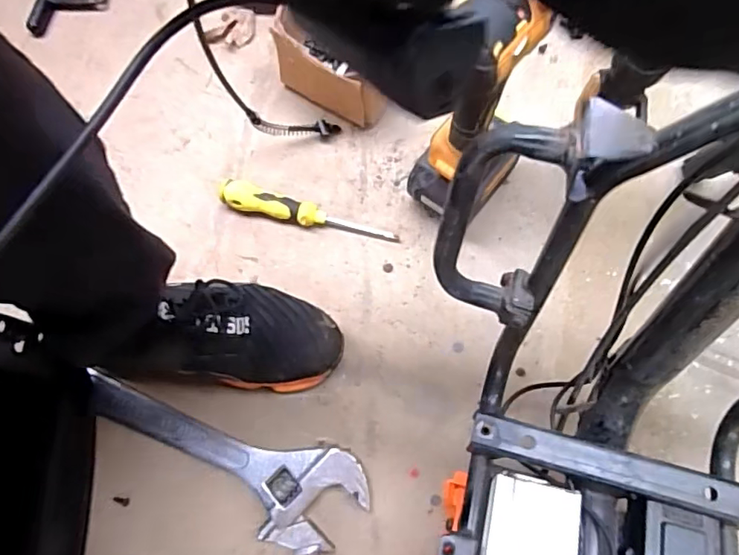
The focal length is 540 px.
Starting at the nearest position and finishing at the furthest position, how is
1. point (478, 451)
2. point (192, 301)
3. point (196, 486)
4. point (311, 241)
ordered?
point (478, 451), point (192, 301), point (196, 486), point (311, 241)

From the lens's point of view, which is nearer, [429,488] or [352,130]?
[429,488]

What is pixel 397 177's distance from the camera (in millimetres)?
633

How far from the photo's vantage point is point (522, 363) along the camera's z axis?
56.4 centimetres

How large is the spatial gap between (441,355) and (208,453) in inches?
10.09

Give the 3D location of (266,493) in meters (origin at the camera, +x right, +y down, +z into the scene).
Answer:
(-0.101, 0.210, 0.522)

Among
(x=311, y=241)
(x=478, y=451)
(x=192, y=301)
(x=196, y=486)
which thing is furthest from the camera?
(x=311, y=241)

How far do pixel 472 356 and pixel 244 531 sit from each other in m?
0.290

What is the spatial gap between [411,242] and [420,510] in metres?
0.283

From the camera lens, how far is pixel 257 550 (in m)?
0.526

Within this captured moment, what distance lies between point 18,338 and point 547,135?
0.442 meters

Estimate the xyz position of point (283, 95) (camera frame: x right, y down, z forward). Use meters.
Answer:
(-0.106, -0.224, 0.677)

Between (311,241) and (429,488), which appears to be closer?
(429,488)

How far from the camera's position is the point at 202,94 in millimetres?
670

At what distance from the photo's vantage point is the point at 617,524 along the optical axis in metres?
0.426

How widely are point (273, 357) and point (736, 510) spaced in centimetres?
40.2

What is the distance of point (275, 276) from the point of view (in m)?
0.604

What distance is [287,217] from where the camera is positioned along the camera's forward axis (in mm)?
613

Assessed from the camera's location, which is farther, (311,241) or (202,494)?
(311,241)

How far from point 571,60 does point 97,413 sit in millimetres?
671

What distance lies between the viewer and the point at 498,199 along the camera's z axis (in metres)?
0.625

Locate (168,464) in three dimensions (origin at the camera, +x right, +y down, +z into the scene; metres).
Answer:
(-0.205, 0.191, 0.551)

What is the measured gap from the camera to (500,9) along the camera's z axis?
0.383 m
